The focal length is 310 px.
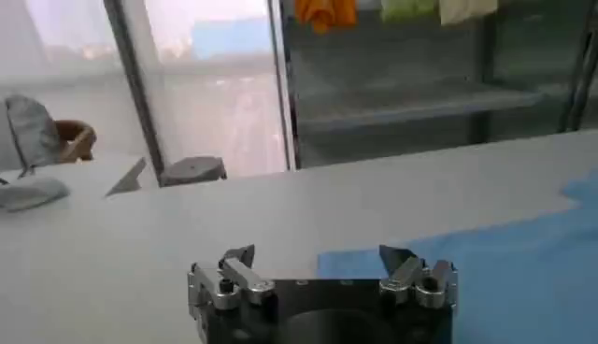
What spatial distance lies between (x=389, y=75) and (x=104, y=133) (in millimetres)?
1446

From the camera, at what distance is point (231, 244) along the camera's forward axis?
0.358 meters

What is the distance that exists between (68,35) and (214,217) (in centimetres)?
151.9

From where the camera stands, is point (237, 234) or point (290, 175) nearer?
point (237, 234)

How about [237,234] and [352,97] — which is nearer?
[237,234]

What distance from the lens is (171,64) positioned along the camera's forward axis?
1466 millimetres

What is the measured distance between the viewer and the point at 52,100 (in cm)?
149.4

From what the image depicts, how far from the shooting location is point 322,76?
1355 mm

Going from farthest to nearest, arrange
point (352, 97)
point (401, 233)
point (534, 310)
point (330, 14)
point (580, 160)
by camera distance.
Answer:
1. point (352, 97)
2. point (330, 14)
3. point (580, 160)
4. point (401, 233)
5. point (534, 310)

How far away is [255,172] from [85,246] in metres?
1.330

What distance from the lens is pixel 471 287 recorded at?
0.266 meters

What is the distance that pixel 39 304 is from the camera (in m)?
0.297

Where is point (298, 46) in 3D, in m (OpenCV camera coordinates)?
(-0.006, -0.545, 1.293)

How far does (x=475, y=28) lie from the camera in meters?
1.346

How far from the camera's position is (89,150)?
1171 mm

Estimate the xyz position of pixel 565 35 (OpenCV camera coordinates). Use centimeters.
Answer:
(99.5, -52.3, 114.8)

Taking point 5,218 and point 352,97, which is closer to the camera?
point 5,218

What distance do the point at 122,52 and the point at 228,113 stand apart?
54.5cm

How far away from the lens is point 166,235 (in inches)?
15.22

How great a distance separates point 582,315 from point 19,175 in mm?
894

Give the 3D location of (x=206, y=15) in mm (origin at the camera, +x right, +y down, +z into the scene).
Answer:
(-421, -725, 1384)

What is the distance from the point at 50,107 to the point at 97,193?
1372 millimetres

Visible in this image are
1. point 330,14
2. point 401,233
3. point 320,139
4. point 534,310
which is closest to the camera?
point 534,310
